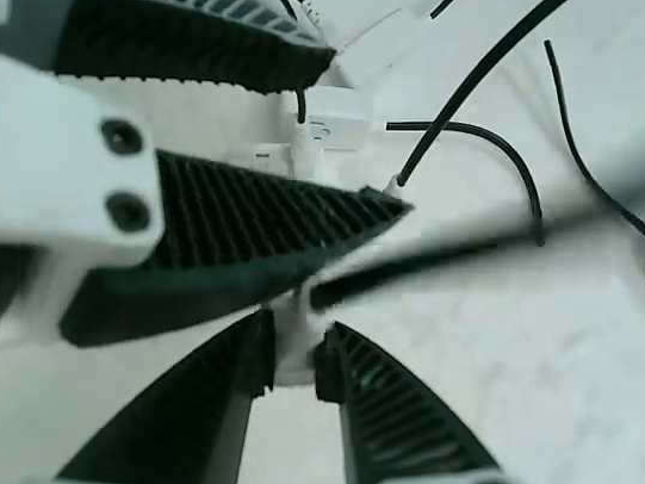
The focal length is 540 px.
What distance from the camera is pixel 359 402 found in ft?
0.323

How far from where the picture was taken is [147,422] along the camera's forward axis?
0.299ft

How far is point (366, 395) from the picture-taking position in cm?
10.1

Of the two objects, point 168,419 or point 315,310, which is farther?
point 315,310

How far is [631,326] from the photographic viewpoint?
282mm

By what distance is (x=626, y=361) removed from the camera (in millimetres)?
273

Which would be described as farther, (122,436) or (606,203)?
(606,203)

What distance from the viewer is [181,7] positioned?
0.088 meters

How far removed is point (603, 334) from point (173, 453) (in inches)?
10.00

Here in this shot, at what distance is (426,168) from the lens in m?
0.312

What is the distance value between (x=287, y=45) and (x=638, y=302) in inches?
10.32

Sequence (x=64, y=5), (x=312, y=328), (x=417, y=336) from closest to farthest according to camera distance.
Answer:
(x=64, y=5) < (x=312, y=328) < (x=417, y=336)

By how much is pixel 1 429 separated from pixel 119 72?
198 millimetres

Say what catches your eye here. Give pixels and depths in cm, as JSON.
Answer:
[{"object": "white plug", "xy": [293, 372], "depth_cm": 12.8}]

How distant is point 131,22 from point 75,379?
196 millimetres

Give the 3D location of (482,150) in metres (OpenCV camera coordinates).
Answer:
(0.093, -0.053, 0.322)

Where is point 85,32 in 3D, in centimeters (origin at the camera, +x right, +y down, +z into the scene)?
(-3.9, -3.5, 8.9)

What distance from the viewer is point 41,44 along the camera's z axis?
88 mm
